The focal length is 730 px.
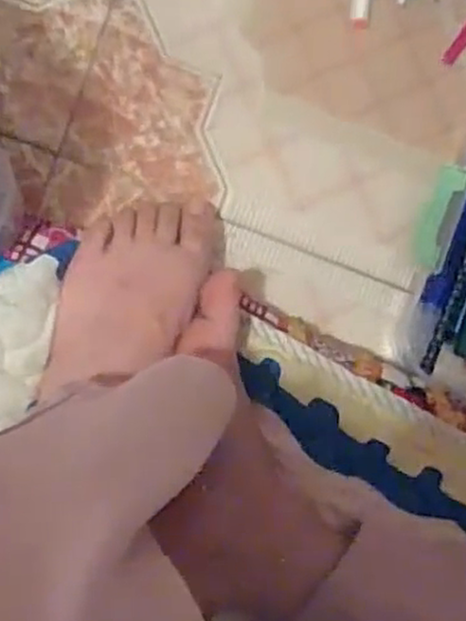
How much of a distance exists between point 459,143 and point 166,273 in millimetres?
229

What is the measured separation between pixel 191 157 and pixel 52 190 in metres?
0.10

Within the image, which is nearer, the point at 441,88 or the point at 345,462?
the point at 345,462

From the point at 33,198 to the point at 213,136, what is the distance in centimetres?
13.1

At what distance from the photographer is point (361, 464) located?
0.45m

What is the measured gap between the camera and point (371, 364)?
472 millimetres

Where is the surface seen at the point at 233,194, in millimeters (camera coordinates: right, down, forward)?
(0, -78, 521)

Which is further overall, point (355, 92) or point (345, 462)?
point (355, 92)

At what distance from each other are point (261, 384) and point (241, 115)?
19.2 centimetres

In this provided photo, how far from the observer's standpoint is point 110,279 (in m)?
0.45

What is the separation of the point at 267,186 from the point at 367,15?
13.5 cm

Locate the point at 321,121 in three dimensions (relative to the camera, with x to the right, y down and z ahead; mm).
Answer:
(61, -128, 525)

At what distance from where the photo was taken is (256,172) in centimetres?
52.2

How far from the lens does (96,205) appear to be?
517 millimetres

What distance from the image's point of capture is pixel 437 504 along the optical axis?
1.485 ft

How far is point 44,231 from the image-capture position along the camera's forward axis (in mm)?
481

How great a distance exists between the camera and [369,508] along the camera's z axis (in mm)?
449

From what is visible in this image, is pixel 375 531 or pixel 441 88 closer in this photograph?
pixel 375 531

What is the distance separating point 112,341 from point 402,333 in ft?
0.67

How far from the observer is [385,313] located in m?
0.51

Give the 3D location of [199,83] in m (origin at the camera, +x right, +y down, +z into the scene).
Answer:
(-0.023, -0.154, 0.529)
